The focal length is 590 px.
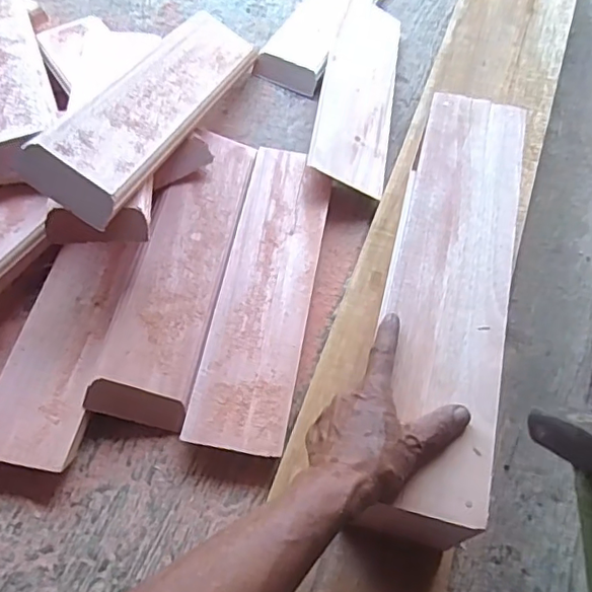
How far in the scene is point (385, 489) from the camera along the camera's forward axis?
0.440 meters

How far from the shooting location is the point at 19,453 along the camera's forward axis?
622mm

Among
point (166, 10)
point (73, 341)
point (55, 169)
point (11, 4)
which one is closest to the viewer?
point (55, 169)

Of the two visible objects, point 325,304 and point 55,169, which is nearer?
point 55,169

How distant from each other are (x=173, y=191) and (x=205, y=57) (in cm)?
20.6

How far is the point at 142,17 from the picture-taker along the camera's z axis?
1015 millimetres

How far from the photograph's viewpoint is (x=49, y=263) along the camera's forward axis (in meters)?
0.740

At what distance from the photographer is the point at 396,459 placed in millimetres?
445

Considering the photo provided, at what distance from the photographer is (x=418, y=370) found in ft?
1.714

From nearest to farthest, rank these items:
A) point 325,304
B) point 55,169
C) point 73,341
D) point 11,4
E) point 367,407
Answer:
1. point 367,407
2. point 55,169
3. point 73,341
4. point 325,304
5. point 11,4

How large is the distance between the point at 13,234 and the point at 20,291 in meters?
0.070

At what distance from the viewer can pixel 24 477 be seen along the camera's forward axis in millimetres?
633

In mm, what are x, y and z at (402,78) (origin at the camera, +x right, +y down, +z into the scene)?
(173, -352, 956)

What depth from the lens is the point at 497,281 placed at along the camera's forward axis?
0.567 meters

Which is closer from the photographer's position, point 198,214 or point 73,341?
point 73,341

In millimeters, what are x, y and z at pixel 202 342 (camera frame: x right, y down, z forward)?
(-109, 54, 687)

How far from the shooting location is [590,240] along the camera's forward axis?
0.808m

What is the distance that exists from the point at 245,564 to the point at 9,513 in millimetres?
395

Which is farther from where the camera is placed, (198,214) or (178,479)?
(198,214)

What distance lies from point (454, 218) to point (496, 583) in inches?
14.74

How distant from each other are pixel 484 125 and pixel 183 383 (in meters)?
0.446

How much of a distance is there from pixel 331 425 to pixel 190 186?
42.6 centimetres

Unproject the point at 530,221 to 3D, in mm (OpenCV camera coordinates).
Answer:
(328, -104, 826)
